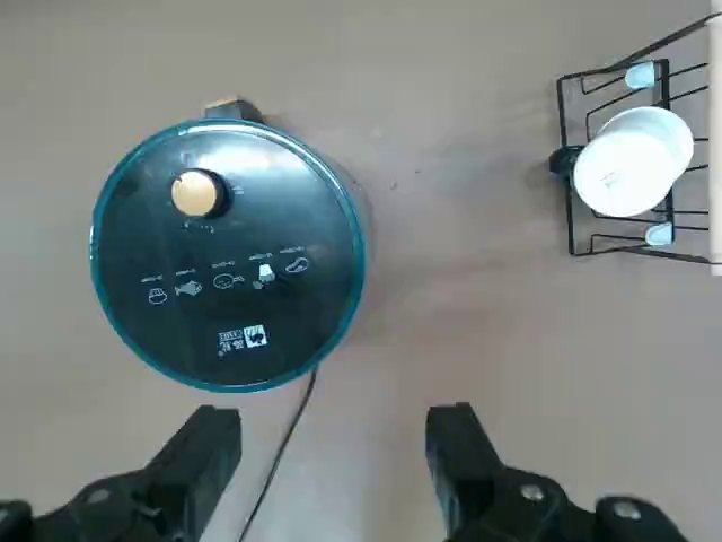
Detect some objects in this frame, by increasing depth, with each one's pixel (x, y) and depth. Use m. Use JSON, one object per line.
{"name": "white cup", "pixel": [639, 155], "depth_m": 0.413}
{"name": "black wire rack", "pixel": [590, 233], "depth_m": 0.570}

